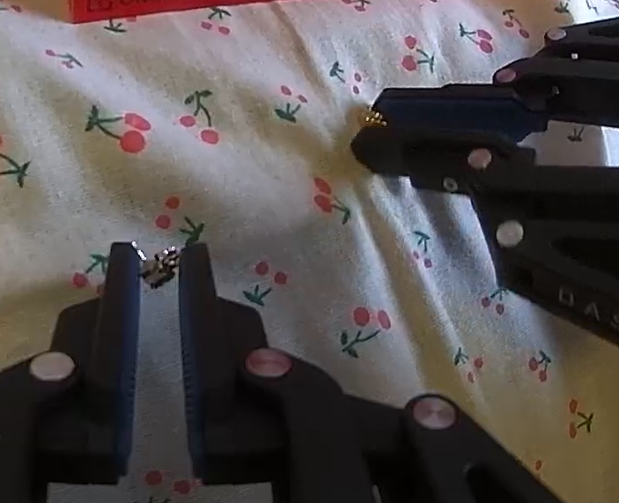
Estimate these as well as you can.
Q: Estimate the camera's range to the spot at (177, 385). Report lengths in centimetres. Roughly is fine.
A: From the lens, the spot at (177, 385) is about 13cm away.
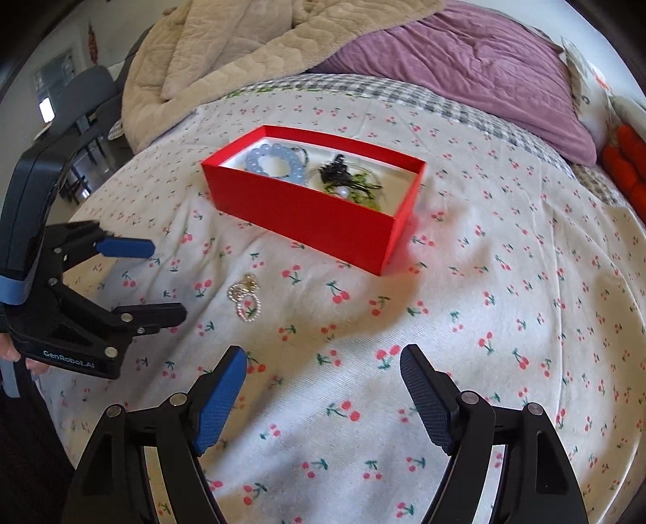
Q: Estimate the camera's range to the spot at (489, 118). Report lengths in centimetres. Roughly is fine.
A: From the lens, the spot at (489, 118) is about 32cm away.
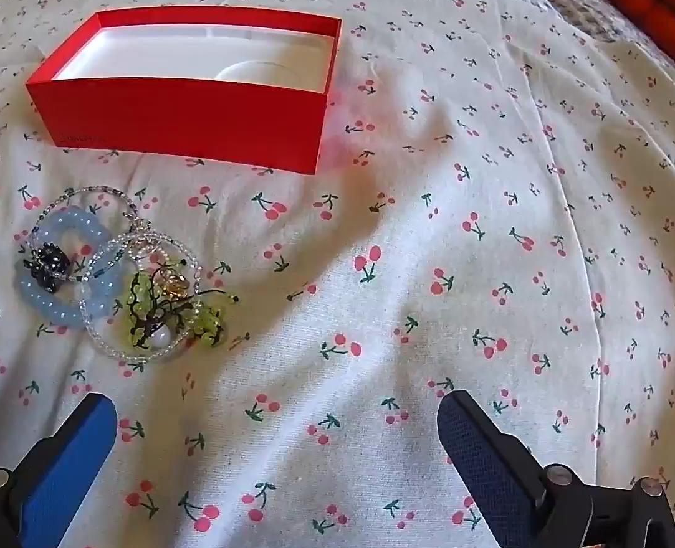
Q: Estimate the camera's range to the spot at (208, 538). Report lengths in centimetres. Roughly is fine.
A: From the lens, the spot at (208, 538) is about 11cm away.
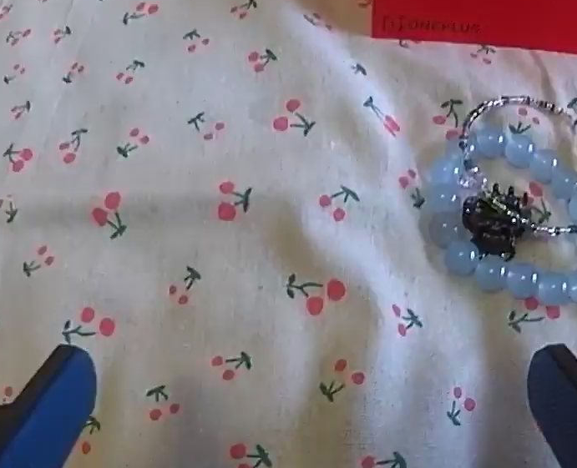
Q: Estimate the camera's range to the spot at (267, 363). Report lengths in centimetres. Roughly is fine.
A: From the lens, the spot at (267, 363) is about 15cm away.
